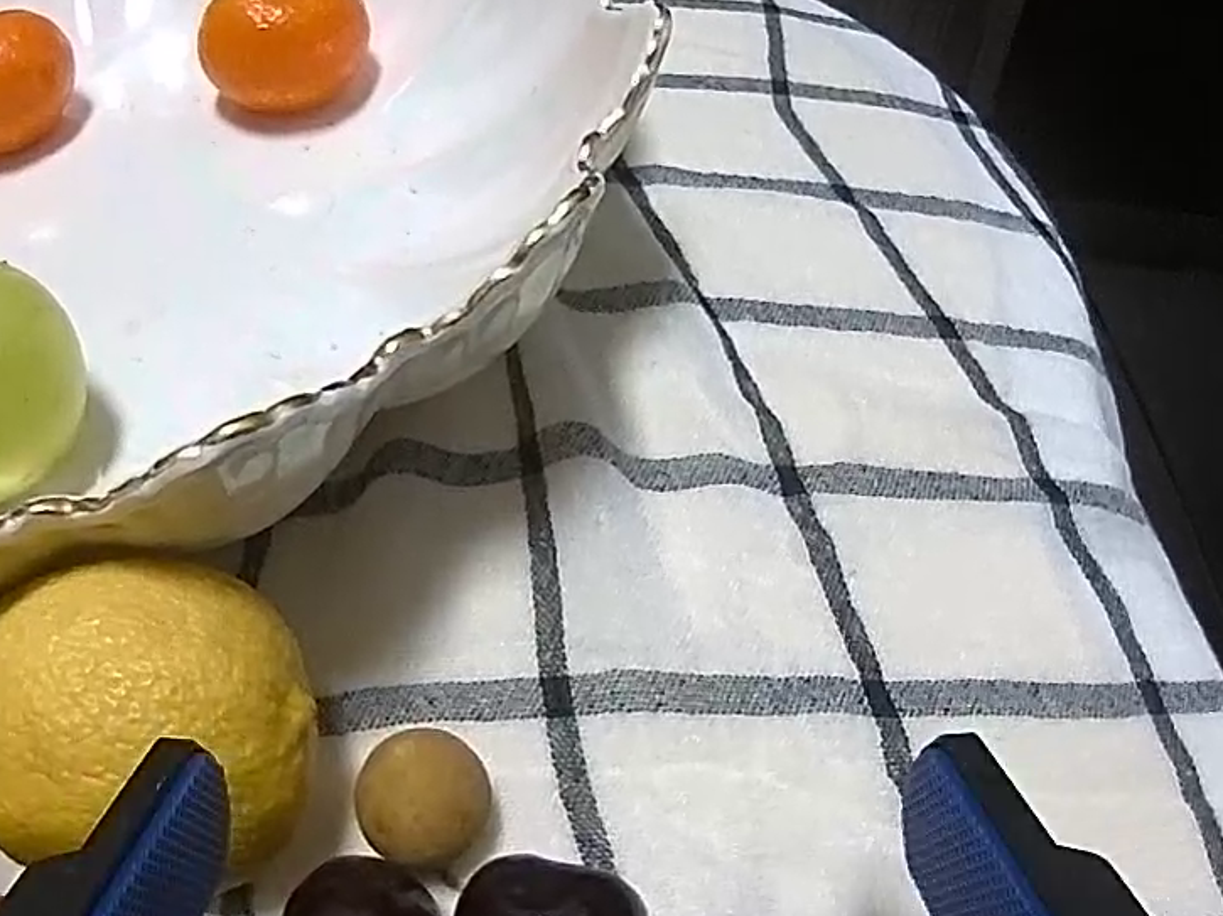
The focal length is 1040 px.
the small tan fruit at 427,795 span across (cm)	2.4
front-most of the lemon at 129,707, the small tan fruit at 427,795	lemon
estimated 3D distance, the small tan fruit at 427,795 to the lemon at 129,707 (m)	0.049
